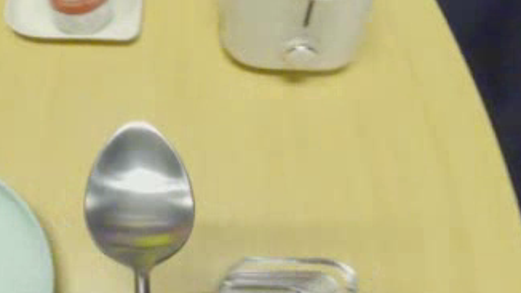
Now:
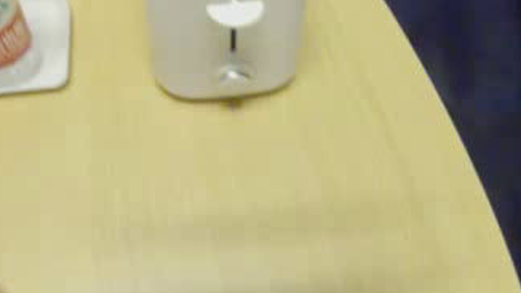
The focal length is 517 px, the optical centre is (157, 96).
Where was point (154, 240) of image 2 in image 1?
[205, 194]
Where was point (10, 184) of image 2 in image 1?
[70, 128]
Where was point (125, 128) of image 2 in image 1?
[188, 88]
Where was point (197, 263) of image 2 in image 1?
[243, 220]
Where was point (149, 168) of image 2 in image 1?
[208, 127]
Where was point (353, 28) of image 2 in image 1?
[409, 24]
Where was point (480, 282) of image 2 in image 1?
[499, 272]
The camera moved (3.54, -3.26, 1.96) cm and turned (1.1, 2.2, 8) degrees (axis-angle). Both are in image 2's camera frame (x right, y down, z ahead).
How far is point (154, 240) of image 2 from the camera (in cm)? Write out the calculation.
In image 1: (205, 194)
Lens distortion: too large to triangulate
Estimated depth ≈ 36.0 cm
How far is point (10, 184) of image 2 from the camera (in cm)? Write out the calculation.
In image 1: (70, 128)
Lens distortion: too large to triangulate
Estimated depth ≈ 39.8 cm
